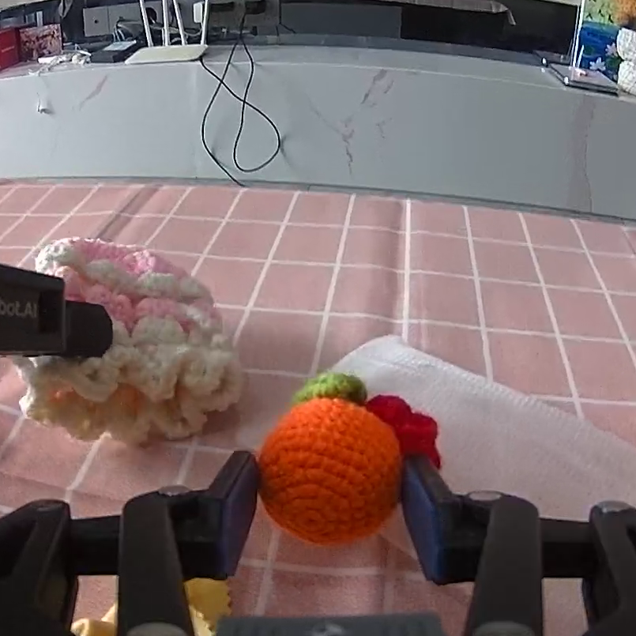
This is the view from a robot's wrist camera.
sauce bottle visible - No
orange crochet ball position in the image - <330, 479>
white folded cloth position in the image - <500, 419>
